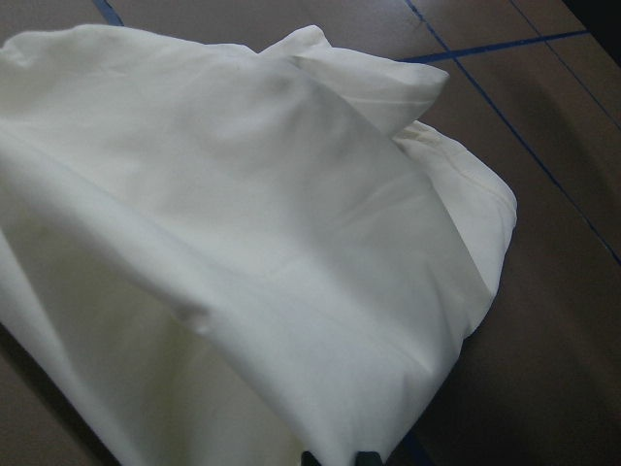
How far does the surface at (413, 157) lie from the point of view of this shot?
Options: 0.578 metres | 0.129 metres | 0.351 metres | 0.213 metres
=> 0.351 metres
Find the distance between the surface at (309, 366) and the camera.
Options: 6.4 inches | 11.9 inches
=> 6.4 inches
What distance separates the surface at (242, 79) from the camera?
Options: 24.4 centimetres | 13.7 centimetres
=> 24.4 centimetres
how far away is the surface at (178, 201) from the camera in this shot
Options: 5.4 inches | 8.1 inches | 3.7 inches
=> 8.1 inches
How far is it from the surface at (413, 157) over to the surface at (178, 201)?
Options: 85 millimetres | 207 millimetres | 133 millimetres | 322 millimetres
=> 207 millimetres
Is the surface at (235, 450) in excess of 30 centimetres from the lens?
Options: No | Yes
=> No
